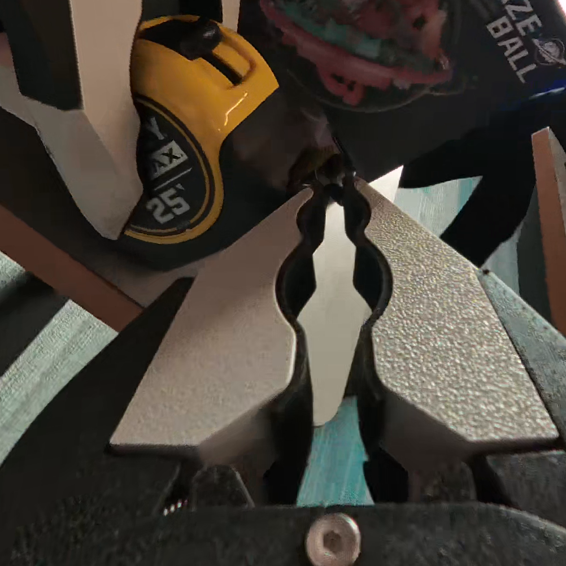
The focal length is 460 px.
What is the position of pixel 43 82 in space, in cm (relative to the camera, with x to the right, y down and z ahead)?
(-5.2, -4.6, 10.5)

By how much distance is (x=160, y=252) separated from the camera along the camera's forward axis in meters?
0.178

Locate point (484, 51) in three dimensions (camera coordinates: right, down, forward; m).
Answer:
(0.101, -0.116, 0.202)

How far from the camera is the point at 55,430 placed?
0.074m

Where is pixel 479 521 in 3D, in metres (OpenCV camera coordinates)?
(0.023, 0.027, 0.053)

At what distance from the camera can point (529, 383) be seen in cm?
7.0

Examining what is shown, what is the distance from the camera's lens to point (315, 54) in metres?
0.230

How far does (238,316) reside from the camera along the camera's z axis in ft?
0.291

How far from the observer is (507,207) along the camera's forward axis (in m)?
1.104

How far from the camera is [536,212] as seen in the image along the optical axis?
0.670m

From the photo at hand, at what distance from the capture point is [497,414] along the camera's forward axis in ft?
0.220

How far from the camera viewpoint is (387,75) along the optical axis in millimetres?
228
